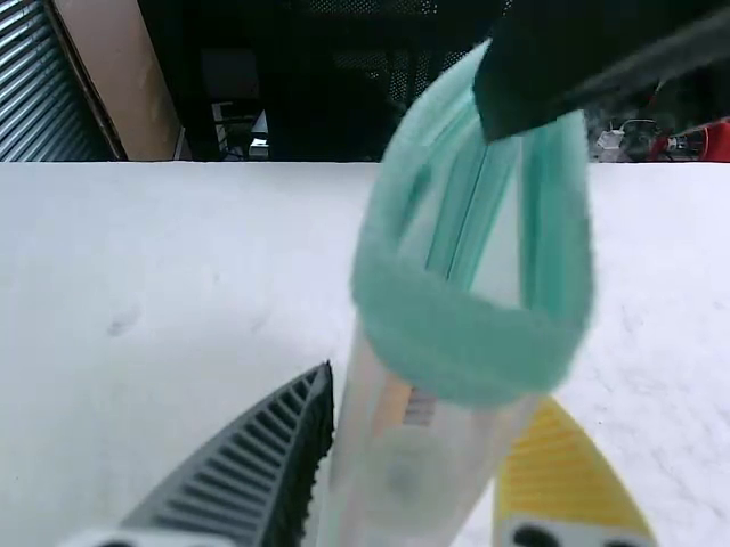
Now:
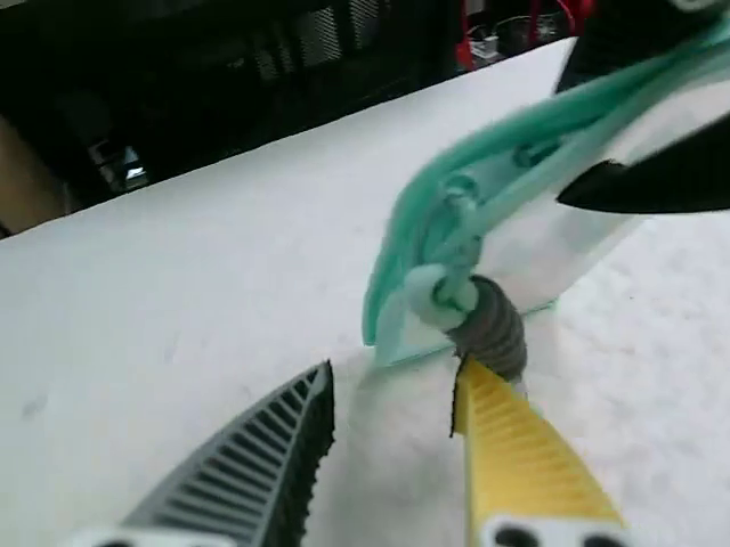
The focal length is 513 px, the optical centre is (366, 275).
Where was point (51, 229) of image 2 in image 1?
[179, 168]
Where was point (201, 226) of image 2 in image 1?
[314, 215]
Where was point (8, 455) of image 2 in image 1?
[77, 360]
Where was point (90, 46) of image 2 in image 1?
[273, 18]
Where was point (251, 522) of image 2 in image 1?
on the gripper
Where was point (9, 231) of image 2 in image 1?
[126, 154]
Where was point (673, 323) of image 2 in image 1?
out of view
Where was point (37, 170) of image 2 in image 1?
[165, 107]
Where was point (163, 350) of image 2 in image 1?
[246, 318]
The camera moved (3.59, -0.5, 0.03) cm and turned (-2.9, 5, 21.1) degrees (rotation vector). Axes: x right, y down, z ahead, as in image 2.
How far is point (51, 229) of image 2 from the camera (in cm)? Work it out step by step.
Match in image 1: (179, 168)
Lens distortion: small
Without the rotation = (179, 168) rotated by (2.9, -5, -21.1) degrees = (93, 223)
Shift in x = 93 - 51 = 42 px
Pixels from centre = 93 - 366 = -273 px
Depth = (focal length * move right - pixels from centre * move ahead) / shift = (513 * 3.59 - (-273) * 0.03) / 42 = (1841.67 - (-8.19)) / 42 = 1849.86 / 42 = 44.0 cm
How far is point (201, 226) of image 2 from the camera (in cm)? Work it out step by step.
Match in image 1: (314, 215)
Lens distortion: small
Without the rotation = (314, 215) rotated by (2.9, -5, -21.1) degrees = (245, 220)
Shift in x = 245 - 201 = 44 px
Pixels from centre = 245 - 366 = -121 px
Depth = (focal length * move right - pixels from centre * move ahead) / shift = (513 * 3.59 - (-121) * 0.03) / 44 = (1841.67 - (-3.63)) / 44 = 1845.3 / 44 = 41.9 cm
